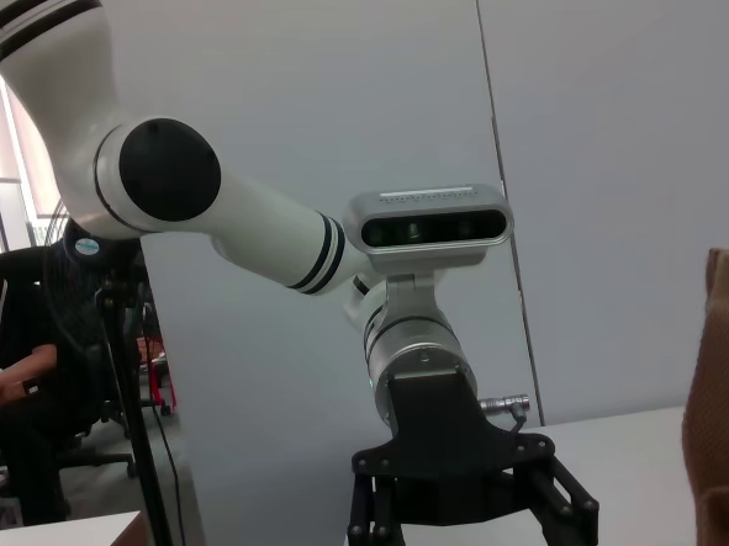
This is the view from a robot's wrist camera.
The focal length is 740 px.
Input: Give the depth of the surface at (513, 386) relative to the camera. Roughly is fine.
Output: 82 cm
Input: What distance is there between the surface at (550, 114) and the surface at (185, 445)? Roughly is fine.
Output: 55 cm
Input: Please compute the straight-line distance between the surface at (695, 263) and the surface at (669, 143). Roughly is fine.
Output: 13 cm
Input: What's the depth of the surface at (550, 114) in this frame? Roughly is fine.
Output: 77 cm
Input: Let me know the depth of the surface at (284, 483). Roughly is fine.
Output: 86 cm
Input: How far back from the lens is the surface at (695, 263)? Roughly is fine.
Output: 78 cm
